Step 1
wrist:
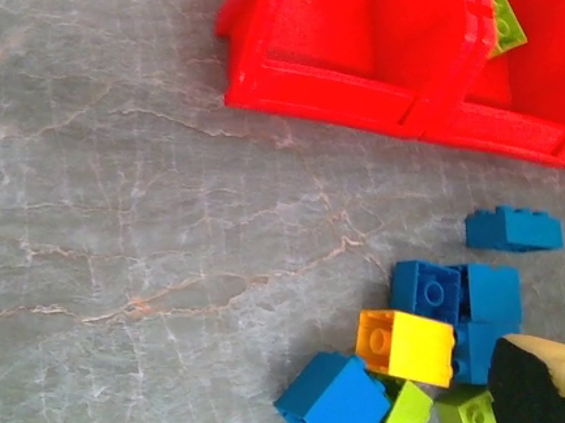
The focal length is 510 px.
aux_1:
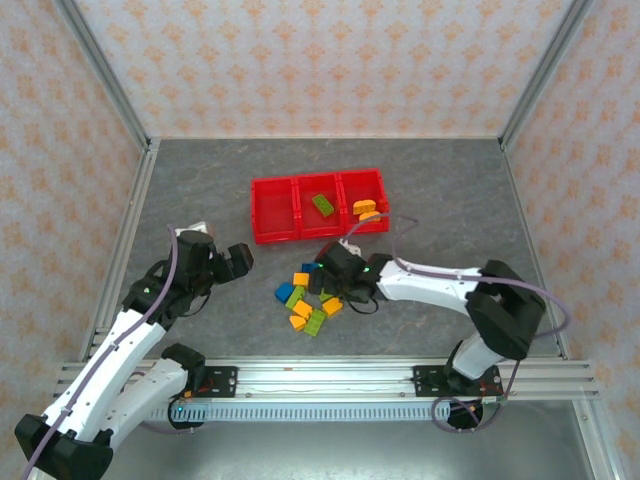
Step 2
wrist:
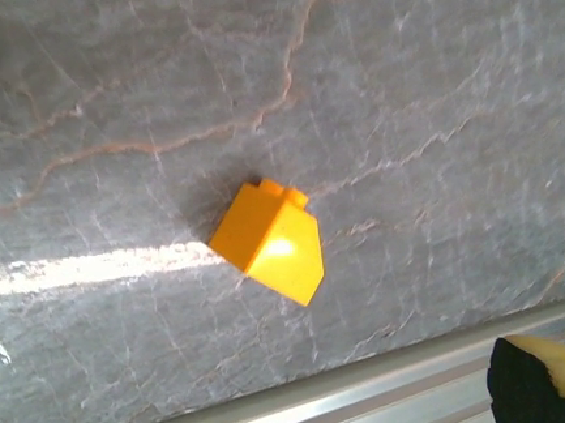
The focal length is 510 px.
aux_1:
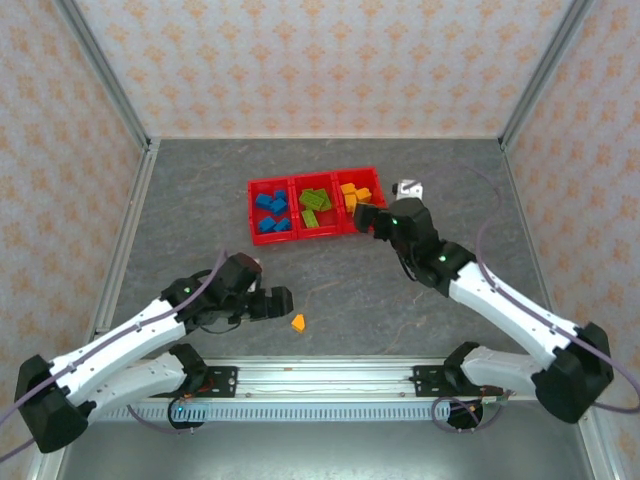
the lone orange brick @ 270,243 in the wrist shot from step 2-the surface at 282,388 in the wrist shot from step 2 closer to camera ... the lone orange brick @ 270,243 in the wrist shot from step 2
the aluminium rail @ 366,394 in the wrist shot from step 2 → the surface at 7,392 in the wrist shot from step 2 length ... 165 mm
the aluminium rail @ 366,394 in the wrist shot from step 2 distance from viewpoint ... 262 mm
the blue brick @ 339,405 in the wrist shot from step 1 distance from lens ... 252 mm
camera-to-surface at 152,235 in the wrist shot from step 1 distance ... 256 mm
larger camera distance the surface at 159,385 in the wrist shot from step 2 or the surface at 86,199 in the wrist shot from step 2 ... the surface at 159,385 in the wrist shot from step 2
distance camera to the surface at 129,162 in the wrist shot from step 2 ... 175 mm
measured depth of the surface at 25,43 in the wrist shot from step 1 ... 240 mm
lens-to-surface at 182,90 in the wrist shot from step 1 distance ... 275 mm
